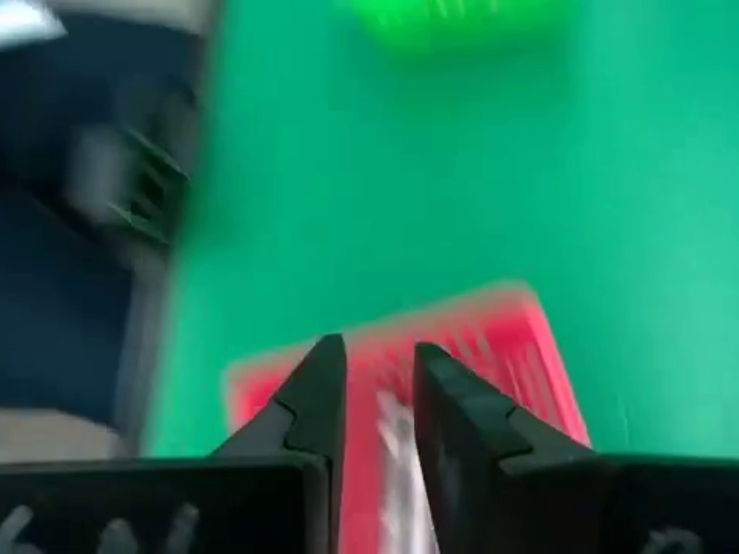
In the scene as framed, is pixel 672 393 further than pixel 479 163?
No

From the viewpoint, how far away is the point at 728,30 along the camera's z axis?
22.3 centimetres

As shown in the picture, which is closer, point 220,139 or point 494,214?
point 494,214

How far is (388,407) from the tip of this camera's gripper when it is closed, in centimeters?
10.9

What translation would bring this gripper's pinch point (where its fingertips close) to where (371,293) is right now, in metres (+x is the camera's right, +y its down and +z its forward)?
(-0.002, -0.011, 0.128)

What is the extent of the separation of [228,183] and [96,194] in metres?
0.071

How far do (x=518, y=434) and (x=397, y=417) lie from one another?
149mm

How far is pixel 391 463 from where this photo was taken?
0.208m

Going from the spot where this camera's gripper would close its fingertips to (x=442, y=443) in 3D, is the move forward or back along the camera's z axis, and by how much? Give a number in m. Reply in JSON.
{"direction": "back", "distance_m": 0.023}

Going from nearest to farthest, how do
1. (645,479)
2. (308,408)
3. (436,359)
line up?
(645,479), (308,408), (436,359)

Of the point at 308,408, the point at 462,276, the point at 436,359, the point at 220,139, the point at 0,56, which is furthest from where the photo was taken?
the point at 0,56

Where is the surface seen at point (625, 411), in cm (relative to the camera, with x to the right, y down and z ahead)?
(9.6, 5.1, 19.4)

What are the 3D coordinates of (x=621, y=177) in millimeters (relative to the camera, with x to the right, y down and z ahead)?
(106, -42, 219)

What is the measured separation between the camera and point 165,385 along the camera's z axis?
25.8cm

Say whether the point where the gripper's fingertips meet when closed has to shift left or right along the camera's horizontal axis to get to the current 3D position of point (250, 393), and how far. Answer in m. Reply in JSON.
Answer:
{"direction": "left", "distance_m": 0.047}

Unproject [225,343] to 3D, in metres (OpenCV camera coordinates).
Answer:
(-0.075, 0.035, 0.254)

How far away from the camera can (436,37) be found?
26.1 centimetres

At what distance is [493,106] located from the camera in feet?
0.803

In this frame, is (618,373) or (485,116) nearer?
(618,373)

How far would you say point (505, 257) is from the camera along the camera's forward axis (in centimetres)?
22.4

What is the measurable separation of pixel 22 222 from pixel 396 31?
0.450 metres

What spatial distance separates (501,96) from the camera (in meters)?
0.245

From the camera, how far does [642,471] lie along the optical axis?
0.040m

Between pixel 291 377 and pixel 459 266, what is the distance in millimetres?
156

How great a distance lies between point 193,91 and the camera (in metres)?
0.299

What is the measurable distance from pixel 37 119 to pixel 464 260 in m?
0.501

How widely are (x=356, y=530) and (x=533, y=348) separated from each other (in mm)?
105
